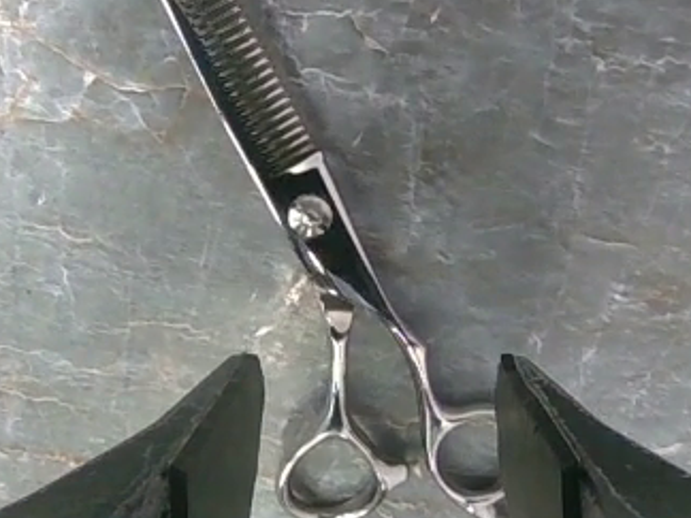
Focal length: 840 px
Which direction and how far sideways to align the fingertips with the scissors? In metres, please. 0.024m to the left
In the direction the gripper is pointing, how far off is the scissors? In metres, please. roughly 0.038m
